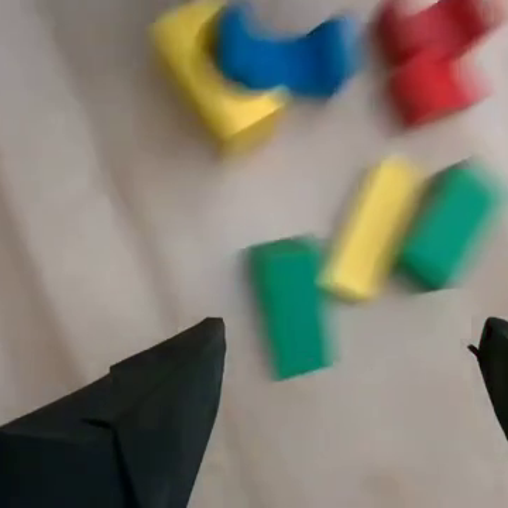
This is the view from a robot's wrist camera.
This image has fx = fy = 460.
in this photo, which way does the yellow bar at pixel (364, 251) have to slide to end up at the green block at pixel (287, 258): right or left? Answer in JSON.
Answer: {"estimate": "left"}
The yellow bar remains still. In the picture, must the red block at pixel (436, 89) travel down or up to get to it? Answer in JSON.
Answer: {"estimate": "down"}
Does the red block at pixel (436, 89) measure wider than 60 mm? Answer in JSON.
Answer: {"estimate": false}
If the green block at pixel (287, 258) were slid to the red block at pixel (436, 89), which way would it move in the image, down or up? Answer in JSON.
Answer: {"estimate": "up"}
